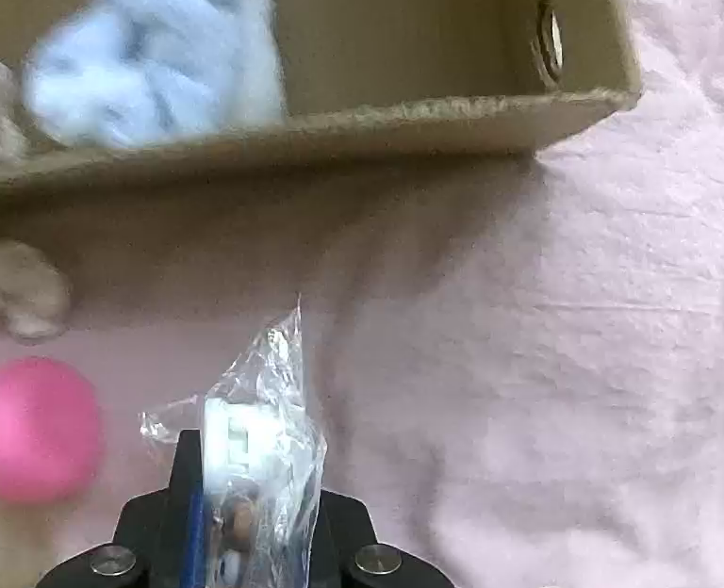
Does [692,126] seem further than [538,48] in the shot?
Yes

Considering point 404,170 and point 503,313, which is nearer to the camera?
point 503,313

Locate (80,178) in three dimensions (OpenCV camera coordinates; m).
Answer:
(-0.069, -0.030, 0.131)

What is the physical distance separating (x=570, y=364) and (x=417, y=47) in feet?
0.375

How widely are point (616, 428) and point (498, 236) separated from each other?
2.52 inches

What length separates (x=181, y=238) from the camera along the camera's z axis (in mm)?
188

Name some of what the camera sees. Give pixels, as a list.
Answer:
- clear plastic bag (263, 450)

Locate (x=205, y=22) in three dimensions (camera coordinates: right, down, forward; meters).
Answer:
(-0.042, -0.078, 0.149)

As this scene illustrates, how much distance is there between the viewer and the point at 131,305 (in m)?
0.184

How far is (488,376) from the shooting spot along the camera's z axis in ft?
0.512

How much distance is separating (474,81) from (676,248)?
0.277 ft

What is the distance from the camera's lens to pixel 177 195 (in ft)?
0.632

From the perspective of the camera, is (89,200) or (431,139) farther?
(89,200)

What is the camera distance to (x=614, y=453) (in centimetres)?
14.4

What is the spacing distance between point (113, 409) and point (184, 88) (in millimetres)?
104

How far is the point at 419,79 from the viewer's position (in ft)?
0.613

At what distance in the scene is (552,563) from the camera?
13.8cm

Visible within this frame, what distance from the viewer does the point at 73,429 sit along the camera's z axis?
0.158 meters
